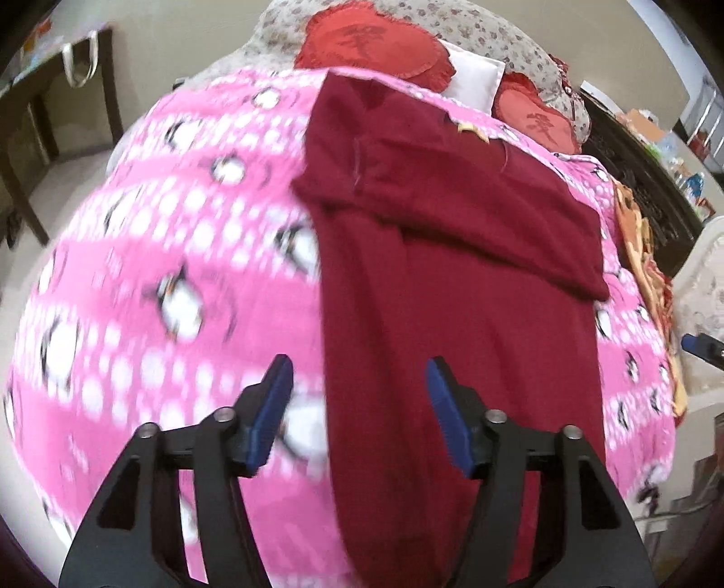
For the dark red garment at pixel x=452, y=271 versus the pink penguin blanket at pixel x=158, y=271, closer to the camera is the pink penguin blanket.
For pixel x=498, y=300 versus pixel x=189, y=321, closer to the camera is pixel x=189, y=321.
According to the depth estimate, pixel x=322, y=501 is 0.138 metres from the camera.
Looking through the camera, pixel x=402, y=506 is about 0.133 metres away.
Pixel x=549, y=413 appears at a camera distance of 0.183 metres.
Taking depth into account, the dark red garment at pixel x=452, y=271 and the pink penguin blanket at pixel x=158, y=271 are 0.241 metres apart.
